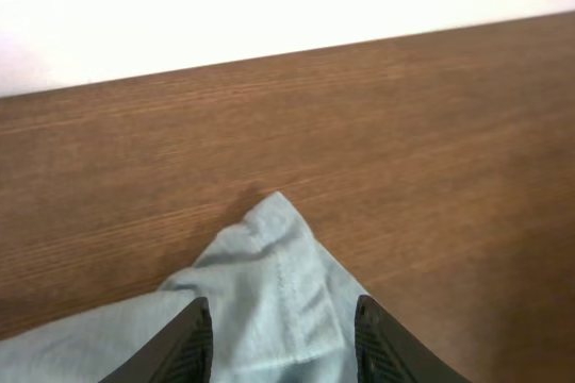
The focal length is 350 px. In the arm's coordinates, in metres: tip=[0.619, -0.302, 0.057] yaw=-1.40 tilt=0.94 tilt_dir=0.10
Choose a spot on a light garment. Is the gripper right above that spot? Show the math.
Light garment: at (279, 288)
Where the gripper would land: (272, 329)
Error right in the image ≈ 0.003 m
Error up in the image ≈ 0.016 m
Image right, in the arm's axes = (cos(yaw), sin(yaw)) = (cos(-1.40), sin(-1.40)) = (0.170, -0.985)
Image up, in the arm's axes = (-sin(yaw), cos(yaw)) = (0.985, 0.170)
Move = error right × image right + error up × image up = 0.003 × (0.170, -0.985) + 0.016 × (0.985, 0.170) = (0.016, 0.000) m
Goal = tip + move = (0.619, -0.302) + (0.016, 0.000) = (0.635, -0.302) m
Length of the move = √(0.016² + 0.000²) = 0.016 m
Lined up (within 0.02 m)? 0.016 < 0.02, so yes
